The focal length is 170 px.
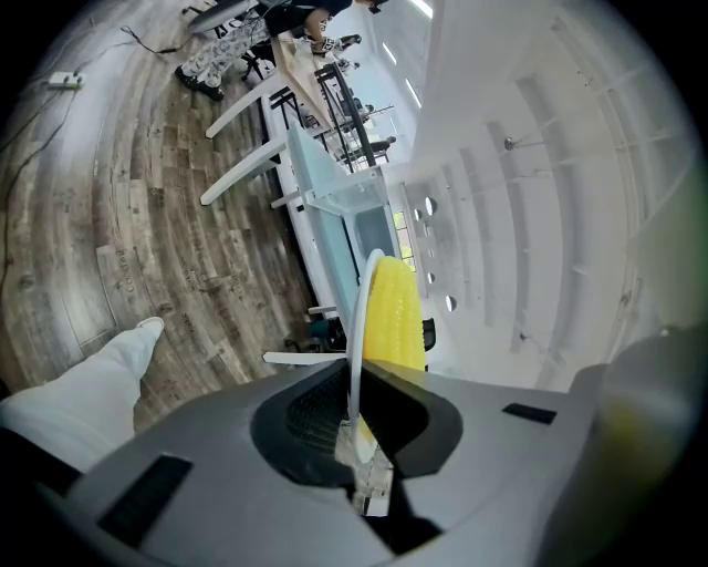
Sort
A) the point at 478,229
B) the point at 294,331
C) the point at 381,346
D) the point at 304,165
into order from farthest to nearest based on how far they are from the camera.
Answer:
the point at 478,229 → the point at 294,331 → the point at 304,165 → the point at 381,346

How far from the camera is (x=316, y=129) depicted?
119.1 centimetres

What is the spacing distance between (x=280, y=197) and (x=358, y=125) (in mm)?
1052

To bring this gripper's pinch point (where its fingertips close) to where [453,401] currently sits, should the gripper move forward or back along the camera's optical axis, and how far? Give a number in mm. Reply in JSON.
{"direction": "back", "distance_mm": 57}

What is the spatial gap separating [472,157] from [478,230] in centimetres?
208.3

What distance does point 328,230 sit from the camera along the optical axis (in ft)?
2.087

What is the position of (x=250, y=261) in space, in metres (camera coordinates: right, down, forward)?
(-0.736, -0.139, 1.096)

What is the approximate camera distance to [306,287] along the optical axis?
5.689 ft

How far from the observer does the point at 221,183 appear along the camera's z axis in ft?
2.211

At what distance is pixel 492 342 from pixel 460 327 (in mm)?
1291

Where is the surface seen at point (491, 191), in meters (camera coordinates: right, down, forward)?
(3.372, -2.192, 3.079)

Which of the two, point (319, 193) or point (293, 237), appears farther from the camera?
point (293, 237)

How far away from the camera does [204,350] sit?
668 millimetres

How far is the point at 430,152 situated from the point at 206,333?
243.28 inches

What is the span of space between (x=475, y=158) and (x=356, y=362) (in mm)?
5405

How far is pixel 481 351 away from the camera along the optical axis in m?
4.484

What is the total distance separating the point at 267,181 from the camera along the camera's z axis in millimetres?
1356

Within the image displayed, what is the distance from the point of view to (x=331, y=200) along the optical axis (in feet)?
1.719

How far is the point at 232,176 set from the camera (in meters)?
0.648

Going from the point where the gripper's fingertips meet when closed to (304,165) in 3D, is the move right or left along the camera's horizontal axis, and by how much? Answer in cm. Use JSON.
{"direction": "left", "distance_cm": 18.9}

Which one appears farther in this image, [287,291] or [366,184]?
[287,291]

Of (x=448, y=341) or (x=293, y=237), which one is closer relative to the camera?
(x=293, y=237)

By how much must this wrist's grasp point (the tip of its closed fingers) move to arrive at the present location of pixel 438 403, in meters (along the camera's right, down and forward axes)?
(0.026, -0.004, -0.056)

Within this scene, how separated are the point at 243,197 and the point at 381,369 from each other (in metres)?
1.487

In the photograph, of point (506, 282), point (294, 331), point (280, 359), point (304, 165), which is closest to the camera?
point (304, 165)

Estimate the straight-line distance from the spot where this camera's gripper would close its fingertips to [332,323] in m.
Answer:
1.538

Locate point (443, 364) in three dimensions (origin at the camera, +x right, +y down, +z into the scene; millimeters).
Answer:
(3201, 2971, 5161)
